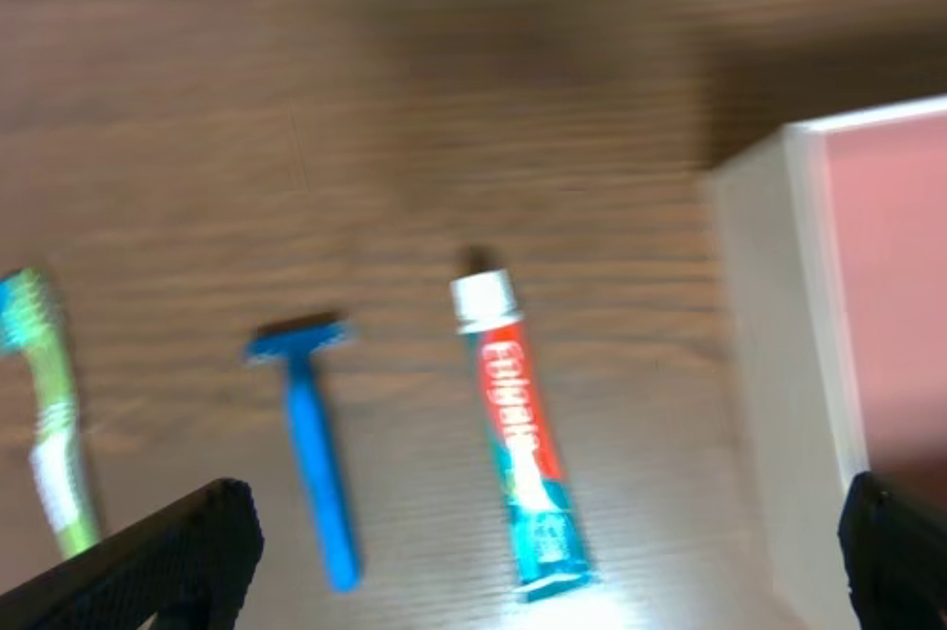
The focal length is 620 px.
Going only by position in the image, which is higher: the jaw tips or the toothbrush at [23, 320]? The toothbrush at [23, 320]
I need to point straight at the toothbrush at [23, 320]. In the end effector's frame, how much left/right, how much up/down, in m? Left: 0.221 m / down: 0.055 m
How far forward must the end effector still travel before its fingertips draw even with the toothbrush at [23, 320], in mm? 160 mm
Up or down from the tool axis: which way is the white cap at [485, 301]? Down
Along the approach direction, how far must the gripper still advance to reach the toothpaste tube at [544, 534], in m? 0.119 m
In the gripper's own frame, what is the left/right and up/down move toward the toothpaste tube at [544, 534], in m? Right: 0.005 m / down: 0.137 m
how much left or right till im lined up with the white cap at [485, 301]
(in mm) Left: 20 mm
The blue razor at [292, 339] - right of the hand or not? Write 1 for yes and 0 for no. 0
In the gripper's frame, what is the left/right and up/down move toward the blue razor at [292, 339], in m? Left: 0.103 m / down: 0.062 m
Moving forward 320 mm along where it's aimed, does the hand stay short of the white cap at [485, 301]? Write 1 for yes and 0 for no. 0
